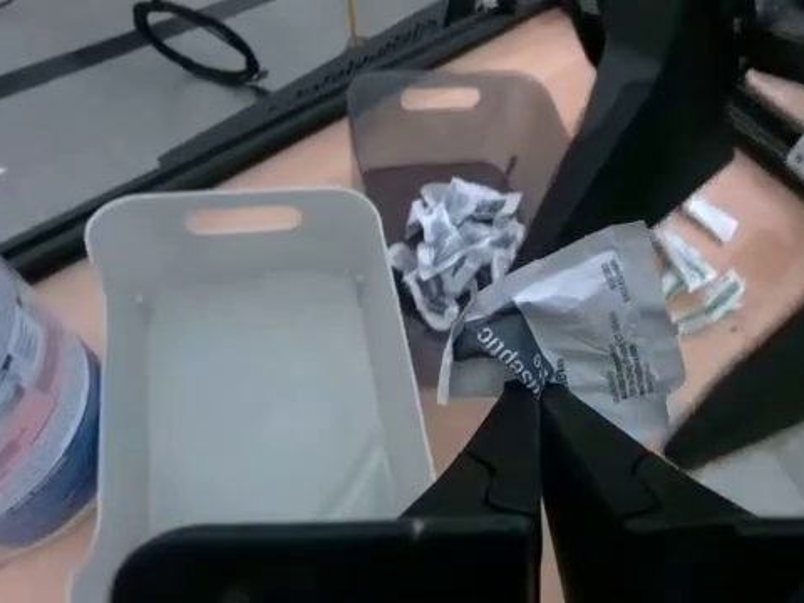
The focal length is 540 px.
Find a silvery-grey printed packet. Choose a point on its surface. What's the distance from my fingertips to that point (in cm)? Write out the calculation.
Where the fingertips would meet: pixel (532, 402), depth ≈ 11.0 cm
Silvery-grey printed packet: pixel (565, 325), depth ≈ 10.6 cm
Forward = object depth - fingertip depth = 10.6 - 11.0 = -0.4 cm
Right of the fingertips ≈ 0.6 cm
Down from the fingertips ≈ -1.5 cm
Distance = √(forward² + right² + down²) = √((-0.4)² + 0.6² + (-1.5)²) = 1.7 cm
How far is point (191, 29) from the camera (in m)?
1.52
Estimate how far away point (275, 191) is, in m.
0.29
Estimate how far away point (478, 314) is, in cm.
10.4
